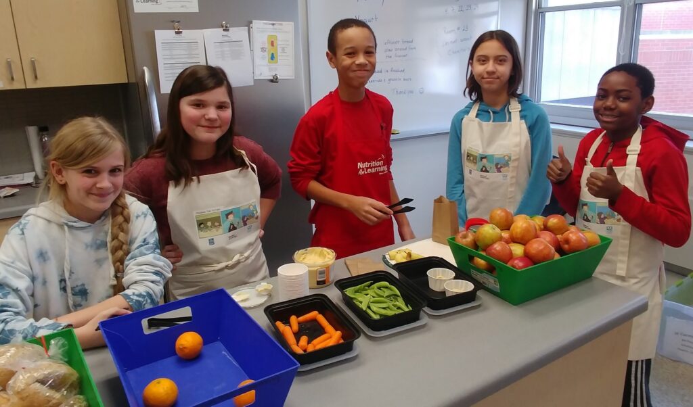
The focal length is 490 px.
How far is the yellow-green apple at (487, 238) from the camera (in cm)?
124.6
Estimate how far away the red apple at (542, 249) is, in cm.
118.6
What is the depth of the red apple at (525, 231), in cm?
124.6
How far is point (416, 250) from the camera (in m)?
1.531
